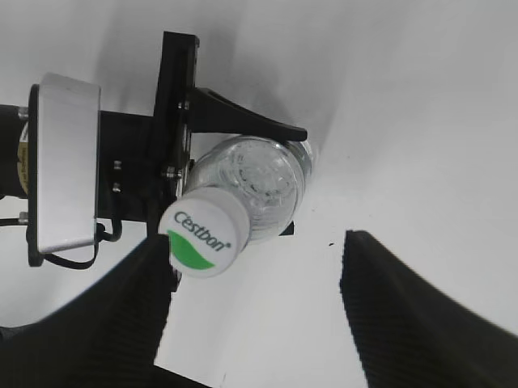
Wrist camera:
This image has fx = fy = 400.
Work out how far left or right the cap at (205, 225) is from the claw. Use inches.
Left: 0.7 in.

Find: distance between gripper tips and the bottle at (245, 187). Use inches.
Around 2.8 in.

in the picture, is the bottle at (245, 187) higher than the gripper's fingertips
Yes.

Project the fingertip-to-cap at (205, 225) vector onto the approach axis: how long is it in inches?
Around 0.7 in.

